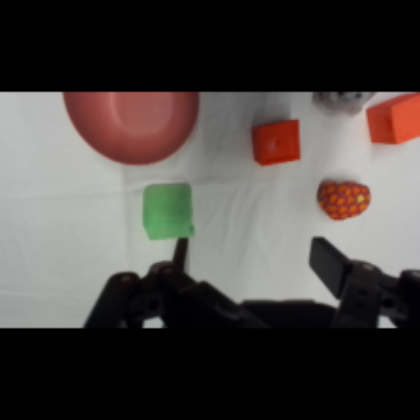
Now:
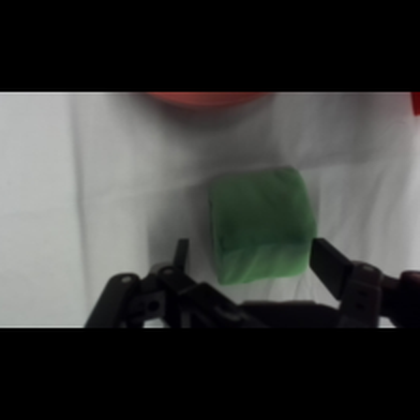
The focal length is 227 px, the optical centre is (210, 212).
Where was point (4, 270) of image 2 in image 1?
[37, 225]
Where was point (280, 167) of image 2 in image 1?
[183, 182]
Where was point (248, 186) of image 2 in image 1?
[161, 194]
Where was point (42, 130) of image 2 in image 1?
[53, 153]
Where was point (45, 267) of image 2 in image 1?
[59, 224]
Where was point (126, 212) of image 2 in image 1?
[101, 200]
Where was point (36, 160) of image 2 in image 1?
[51, 169]
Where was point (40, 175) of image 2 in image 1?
[53, 177]
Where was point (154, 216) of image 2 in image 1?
[116, 202]
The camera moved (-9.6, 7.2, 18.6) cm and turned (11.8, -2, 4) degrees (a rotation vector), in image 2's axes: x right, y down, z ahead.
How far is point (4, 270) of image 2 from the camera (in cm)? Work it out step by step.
In image 1: (37, 225)
Lens distortion: small
Without the rotation = (37, 225) rotated by (-11.8, 2, -4) degrees = (46, 284)
Parallax in x = 46 - 4 = 42 px
Pixels from centre = 46 - 210 = -164 px
Depth = (focal length × move right - pixels from centre × move ahead) / parallax = (227 × (-9.6) - (-164) × 18.6) / 42 = (-2179.2 - (-3050.4)) / 42 = 871.2 / 42 = 20.7 cm
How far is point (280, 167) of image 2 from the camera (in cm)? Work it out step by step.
In image 1: (183, 182)
Lens distortion: small
Without the rotation = (183, 182) rotated by (-11.8, 2, -4) degrees = (191, 231)
Parallax in x = 191 - 280 = -89 px
Pixels from centre = 191 - 210 = -19 px
Depth = (focal length × move right - pixels from centre × move ahead) / parallax = (227 × (-9.6) - (-19) × 18.6) / (-89) = (-2179.2 - (-353.4)) / (-89) = -1825.8 / (-89) = 20.5 cm
